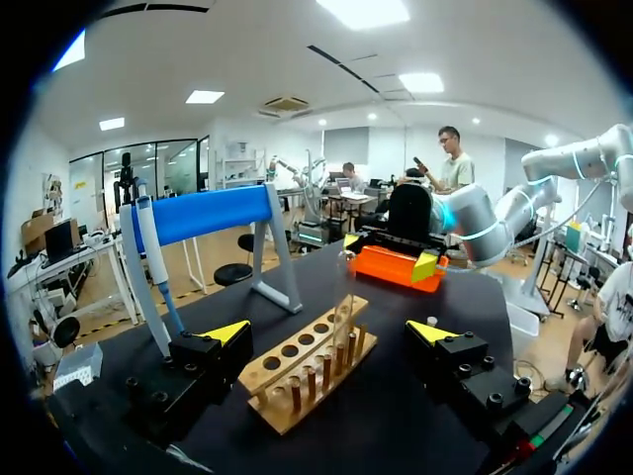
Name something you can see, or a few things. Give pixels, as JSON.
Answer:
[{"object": "rack", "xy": [307, 361]}]

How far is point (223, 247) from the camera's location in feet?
9.67

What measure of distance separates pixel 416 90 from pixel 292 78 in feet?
6.43

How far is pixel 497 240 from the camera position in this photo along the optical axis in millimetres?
312

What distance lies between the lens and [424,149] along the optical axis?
4.41m

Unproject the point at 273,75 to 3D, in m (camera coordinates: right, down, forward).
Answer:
(-0.784, -2.529, 2.239)

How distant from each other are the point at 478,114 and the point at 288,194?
3831 mm

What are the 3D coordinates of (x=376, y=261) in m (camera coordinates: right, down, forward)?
(0.141, 0.040, 0.589)

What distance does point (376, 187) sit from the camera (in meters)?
5.09

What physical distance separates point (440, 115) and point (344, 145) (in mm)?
3156

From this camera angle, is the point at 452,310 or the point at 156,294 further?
the point at 156,294

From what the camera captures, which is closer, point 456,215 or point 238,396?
point 238,396

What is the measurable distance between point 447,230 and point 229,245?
3203mm

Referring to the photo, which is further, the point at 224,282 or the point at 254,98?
the point at 254,98

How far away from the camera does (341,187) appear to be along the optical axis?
2.77 meters

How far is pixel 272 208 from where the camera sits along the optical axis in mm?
398

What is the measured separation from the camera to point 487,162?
11.863ft

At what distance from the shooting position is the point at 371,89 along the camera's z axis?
2.74 meters
